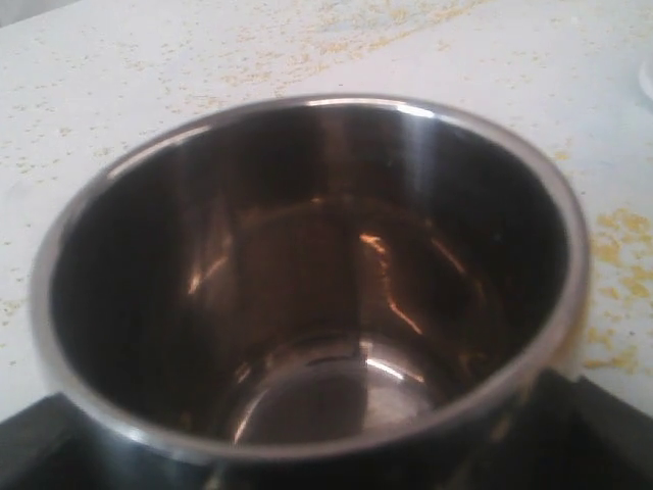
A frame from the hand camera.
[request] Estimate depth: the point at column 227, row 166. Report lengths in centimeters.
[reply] Roughly 11.7 centimeters.
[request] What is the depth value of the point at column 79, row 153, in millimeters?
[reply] I'd say 249 millimeters.
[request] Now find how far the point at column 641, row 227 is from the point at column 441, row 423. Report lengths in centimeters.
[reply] About 14.5 centimeters.
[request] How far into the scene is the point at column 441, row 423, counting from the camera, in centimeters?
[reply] 6.2 centimeters from the camera.
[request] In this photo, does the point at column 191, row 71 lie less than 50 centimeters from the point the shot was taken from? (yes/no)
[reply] Yes
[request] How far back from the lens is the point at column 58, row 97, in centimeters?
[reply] The camera is 29.1 centimeters from the point at column 58, row 97.
